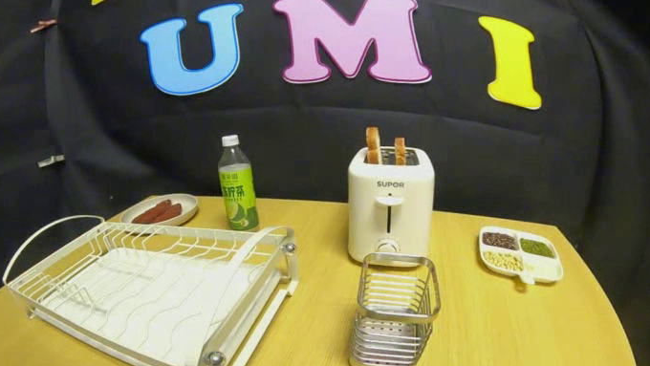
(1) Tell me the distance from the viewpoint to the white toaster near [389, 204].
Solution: ~15.6 inches
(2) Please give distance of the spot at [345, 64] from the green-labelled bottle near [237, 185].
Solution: ~16.2 inches
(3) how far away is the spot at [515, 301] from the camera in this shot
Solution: ~14.0 inches
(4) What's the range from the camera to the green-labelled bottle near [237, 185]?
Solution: ~20.9 inches
